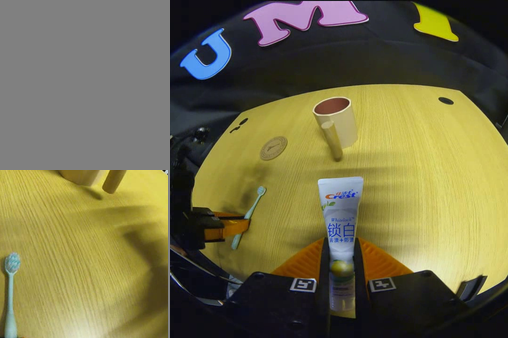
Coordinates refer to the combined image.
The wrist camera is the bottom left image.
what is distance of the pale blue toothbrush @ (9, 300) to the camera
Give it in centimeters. 13.9 cm
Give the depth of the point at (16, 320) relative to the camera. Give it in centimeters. 13.6 cm
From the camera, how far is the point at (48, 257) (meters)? 0.181 m
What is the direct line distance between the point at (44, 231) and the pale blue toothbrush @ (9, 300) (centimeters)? 9.9 cm
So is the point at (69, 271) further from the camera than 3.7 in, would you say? yes
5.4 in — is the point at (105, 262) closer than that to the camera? no
